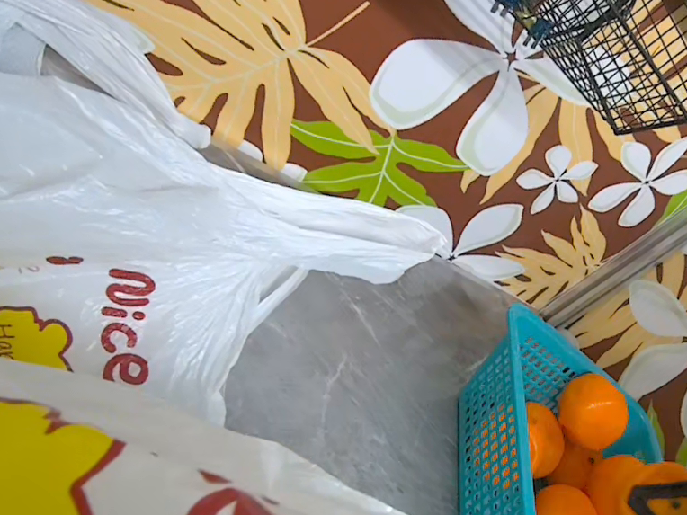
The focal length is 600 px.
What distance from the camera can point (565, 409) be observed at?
0.58m

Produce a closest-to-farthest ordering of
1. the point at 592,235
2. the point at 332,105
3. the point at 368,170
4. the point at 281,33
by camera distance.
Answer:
the point at 281,33 → the point at 332,105 → the point at 368,170 → the point at 592,235

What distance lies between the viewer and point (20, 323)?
0.37 m

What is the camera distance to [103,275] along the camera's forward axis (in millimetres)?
384

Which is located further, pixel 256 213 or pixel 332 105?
pixel 332 105

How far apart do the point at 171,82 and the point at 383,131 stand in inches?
7.33

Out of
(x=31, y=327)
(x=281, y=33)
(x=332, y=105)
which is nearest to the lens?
(x=31, y=327)

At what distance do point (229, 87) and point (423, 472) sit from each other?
355 millimetres

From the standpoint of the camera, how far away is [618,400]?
1.846 feet

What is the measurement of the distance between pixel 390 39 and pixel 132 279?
30.3 cm

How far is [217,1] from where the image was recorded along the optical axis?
53.4cm

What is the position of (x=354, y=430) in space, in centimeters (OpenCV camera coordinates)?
(1.2, 13.2, 49.2)

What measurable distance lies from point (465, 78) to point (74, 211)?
365 mm

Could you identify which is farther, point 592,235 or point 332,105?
point 592,235

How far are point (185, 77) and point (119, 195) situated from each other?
232 mm

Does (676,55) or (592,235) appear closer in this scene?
(676,55)

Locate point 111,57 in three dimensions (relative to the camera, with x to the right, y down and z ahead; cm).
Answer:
(-14.8, -12.4, 49.4)

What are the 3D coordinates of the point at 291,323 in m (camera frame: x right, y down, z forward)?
(-0.036, 0.052, 0.517)

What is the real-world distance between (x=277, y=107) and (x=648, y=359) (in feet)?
1.82

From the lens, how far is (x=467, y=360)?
25.62 inches

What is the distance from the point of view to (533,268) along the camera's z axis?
0.82 meters

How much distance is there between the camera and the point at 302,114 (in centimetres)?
61.2

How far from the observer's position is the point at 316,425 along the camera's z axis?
47.0 cm
